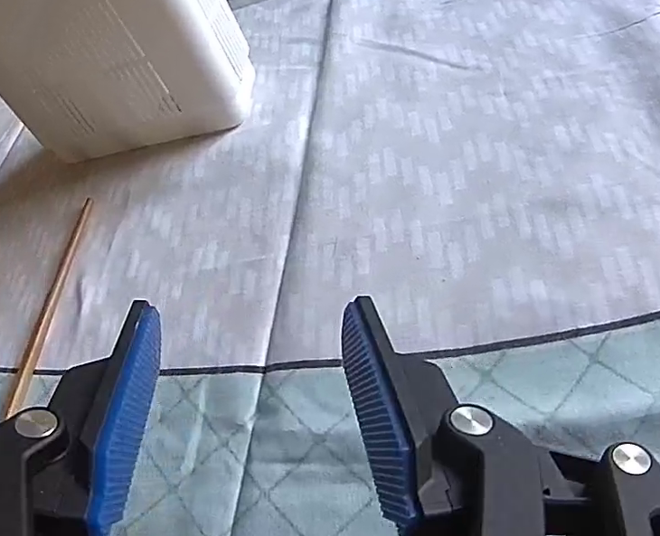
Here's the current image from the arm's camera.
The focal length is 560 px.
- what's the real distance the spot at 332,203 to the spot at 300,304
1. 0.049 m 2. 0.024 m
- 1
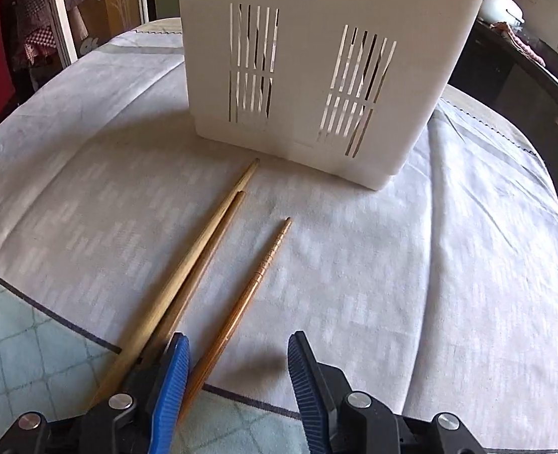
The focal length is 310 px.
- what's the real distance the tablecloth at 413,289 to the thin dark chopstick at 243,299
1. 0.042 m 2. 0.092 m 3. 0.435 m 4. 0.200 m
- 2
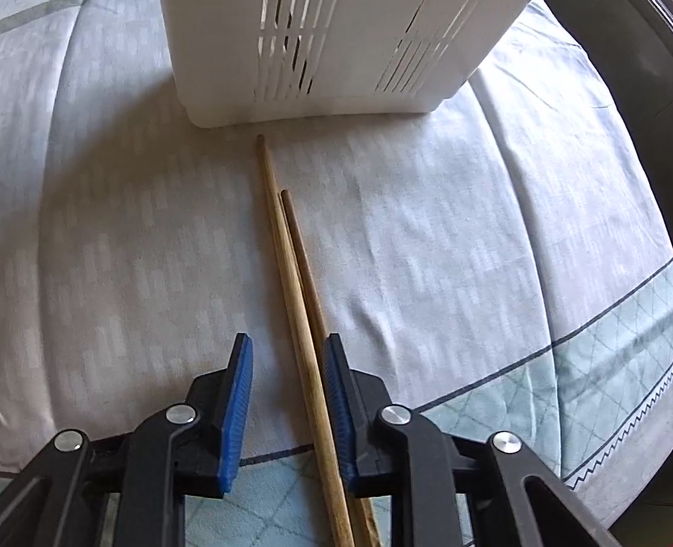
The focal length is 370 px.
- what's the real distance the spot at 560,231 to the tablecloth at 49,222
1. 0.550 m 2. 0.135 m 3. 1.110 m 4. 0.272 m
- 4
